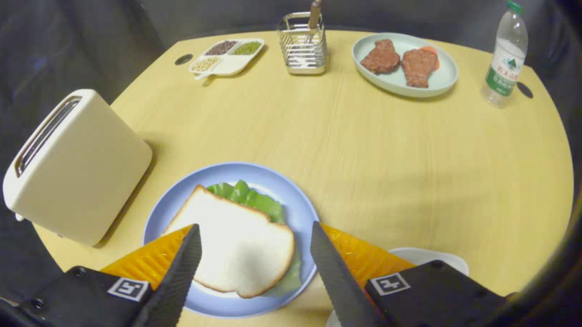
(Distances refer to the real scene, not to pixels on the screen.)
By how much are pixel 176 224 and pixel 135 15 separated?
0.903 metres

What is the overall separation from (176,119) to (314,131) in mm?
257

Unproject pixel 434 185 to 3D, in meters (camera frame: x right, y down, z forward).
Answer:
(0.180, 0.036, 0.252)

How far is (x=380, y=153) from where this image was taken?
291 mm

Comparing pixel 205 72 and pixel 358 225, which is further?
pixel 205 72

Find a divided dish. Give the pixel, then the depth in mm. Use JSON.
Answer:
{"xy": [228, 57], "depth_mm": 451}

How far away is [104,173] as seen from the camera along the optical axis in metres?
0.244

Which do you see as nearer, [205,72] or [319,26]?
[319,26]

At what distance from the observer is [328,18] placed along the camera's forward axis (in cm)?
52.5

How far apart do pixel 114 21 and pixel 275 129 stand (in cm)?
80.9

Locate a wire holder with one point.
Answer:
[303, 45]

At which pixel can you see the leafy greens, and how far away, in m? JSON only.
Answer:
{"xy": [250, 199], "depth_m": 0.263}

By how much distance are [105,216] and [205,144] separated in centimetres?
20.8

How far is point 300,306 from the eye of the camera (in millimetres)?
206

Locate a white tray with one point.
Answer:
(416, 255)

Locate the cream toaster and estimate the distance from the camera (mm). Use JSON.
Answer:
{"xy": [78, 166], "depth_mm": 200}

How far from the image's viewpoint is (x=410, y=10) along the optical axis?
0.418 m

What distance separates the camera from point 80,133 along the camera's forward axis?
0.637ft

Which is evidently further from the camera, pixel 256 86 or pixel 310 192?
pixel 256 86

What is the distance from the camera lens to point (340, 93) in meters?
0.363

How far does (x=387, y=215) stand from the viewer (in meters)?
0.244

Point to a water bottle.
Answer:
(505, 57)

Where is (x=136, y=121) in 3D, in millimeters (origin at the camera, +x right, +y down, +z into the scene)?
(-325, -96, 407)
